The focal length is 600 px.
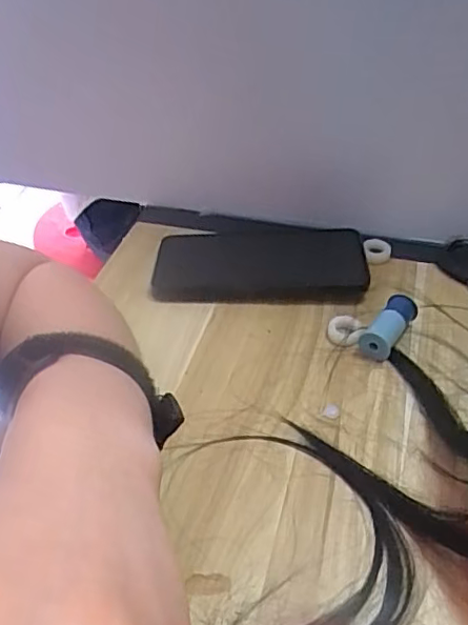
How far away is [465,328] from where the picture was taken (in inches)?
16.35

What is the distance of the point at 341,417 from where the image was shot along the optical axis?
1.169 ft

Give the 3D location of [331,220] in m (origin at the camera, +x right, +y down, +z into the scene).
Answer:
(0.078, -0.073, 0.476)

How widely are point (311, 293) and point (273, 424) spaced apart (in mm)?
124

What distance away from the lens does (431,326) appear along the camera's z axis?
418 millimetres

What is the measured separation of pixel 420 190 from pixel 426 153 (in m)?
0.055

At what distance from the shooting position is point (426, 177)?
37.0cm

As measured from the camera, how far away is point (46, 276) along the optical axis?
31.5 cm

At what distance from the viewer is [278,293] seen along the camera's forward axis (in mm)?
446

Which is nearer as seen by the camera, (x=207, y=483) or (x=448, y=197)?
(x=207, y=483)

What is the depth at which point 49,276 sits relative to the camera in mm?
316

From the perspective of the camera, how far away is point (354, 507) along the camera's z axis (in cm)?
31.1

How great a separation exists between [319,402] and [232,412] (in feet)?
0.176

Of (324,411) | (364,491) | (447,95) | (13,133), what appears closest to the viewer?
(447,95)

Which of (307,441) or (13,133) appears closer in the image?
(307,441)

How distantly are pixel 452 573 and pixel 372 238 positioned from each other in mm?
279

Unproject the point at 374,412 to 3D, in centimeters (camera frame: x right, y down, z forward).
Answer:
(8.5, 6.1, 35.7)

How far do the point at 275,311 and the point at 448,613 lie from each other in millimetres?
229

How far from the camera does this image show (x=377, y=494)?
31.4 cm

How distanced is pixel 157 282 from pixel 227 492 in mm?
191

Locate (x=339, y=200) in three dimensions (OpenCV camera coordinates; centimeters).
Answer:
(7.6, -8.1, 43.4)

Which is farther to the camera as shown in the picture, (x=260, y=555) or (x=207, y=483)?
(x=207, y=483)

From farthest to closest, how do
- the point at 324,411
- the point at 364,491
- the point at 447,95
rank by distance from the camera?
the point at 324,411 > the point at 364,491 > the point at 447,95
